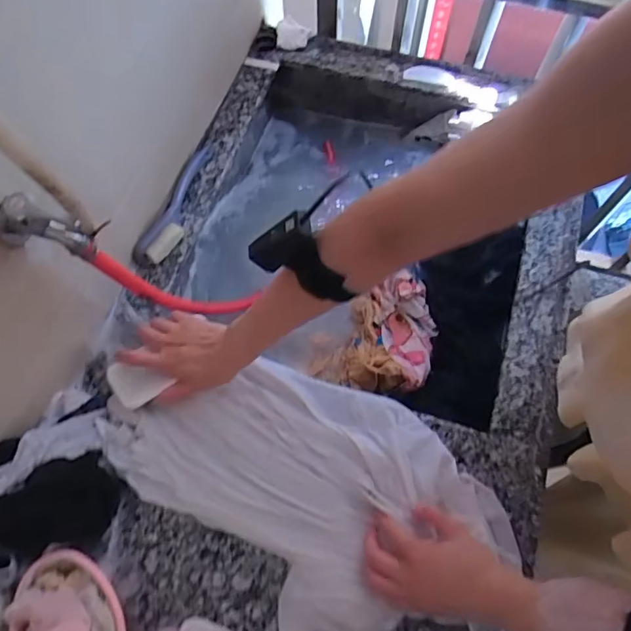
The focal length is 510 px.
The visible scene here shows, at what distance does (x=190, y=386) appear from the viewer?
0.62m

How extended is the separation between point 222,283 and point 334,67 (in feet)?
1.43

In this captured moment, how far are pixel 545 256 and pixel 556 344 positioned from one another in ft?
0.46

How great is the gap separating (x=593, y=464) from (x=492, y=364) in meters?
0.24

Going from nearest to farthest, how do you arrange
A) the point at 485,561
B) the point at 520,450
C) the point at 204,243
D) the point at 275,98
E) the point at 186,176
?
the point at 485,561, the point at 520,450, the point at 186,176, the point at 204,243, the point at 275,98

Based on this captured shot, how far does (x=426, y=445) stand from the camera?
616 mm

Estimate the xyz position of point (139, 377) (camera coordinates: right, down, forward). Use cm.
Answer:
(-21.4, 7.5, 61.9)

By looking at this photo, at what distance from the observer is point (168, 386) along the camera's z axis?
2.020ft

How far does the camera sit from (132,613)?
0.56 metres

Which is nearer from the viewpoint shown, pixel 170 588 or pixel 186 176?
pixel 170 588

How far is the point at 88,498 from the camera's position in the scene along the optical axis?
1.800 feet

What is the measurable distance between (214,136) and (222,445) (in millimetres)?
504

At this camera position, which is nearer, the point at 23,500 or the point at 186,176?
the point at 23,500

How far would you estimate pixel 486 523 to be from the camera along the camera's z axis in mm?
578

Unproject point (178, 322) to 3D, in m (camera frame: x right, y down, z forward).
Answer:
(-0.173, 0.009, 0.642)

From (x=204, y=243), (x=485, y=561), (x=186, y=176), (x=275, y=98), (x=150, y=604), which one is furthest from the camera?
(x=275, y=98)

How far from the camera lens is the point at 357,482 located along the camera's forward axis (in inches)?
23.41

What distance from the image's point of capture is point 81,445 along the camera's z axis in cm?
58.1

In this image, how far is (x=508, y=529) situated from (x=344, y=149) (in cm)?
72.3

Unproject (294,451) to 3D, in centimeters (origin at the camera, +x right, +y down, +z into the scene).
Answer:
(-2.5, 16.7, 62.4)

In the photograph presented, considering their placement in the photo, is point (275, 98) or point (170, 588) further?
point (275, 98)

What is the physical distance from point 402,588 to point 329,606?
9.5 centimetres

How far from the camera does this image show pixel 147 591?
57.1 centimetres
